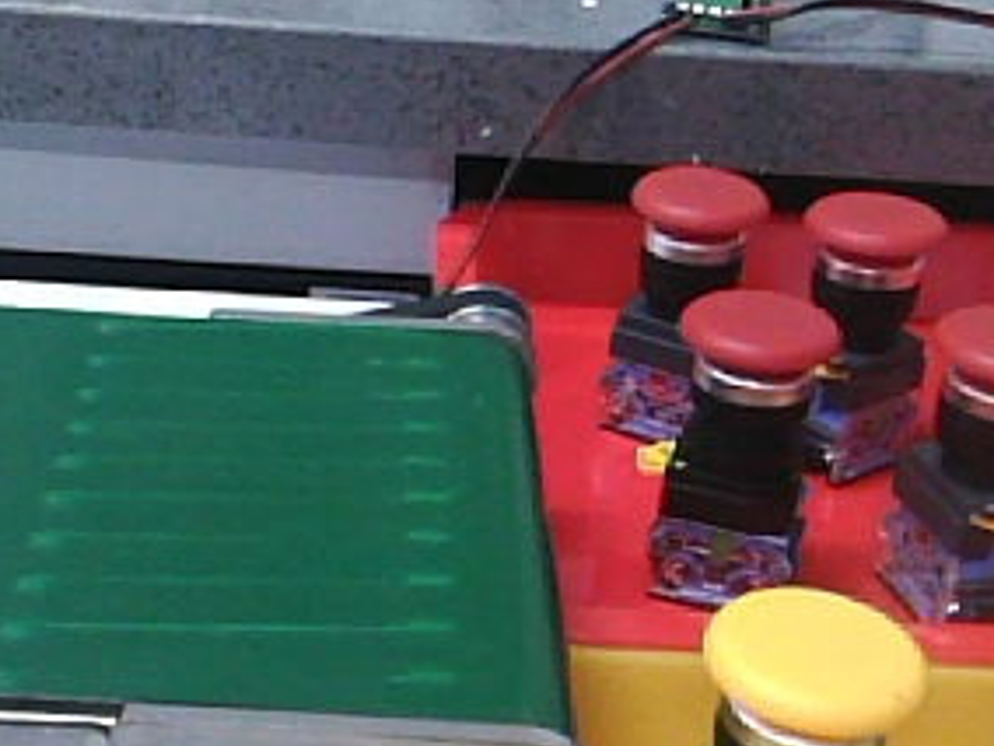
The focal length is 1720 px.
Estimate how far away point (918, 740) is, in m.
0.374
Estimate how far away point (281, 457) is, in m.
0.359
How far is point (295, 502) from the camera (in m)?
0.345
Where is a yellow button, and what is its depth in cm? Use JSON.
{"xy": [820, 667], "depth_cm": 29.2}
